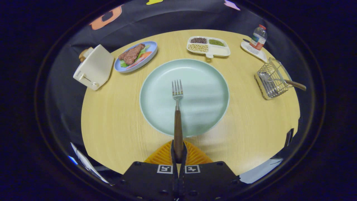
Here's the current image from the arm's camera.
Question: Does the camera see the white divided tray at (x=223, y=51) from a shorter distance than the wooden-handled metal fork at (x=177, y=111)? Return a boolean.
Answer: false

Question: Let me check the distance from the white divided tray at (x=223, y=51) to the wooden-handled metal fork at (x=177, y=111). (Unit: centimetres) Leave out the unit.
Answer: 29.5

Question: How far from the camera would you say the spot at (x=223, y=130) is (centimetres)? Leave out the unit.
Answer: 17.5

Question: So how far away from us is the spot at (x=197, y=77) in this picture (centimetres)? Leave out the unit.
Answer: 22.5

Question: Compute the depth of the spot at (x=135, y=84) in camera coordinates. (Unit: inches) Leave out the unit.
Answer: 10.0

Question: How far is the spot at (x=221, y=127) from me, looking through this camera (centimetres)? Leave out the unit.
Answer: 17.8

